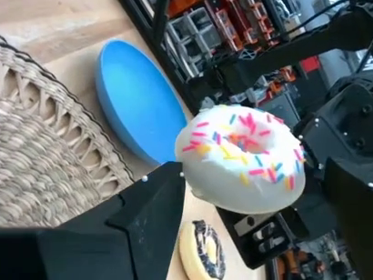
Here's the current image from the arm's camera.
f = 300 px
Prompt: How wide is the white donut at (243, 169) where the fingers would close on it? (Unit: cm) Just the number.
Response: 4.7

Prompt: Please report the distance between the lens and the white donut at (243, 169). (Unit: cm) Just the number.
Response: 10.1

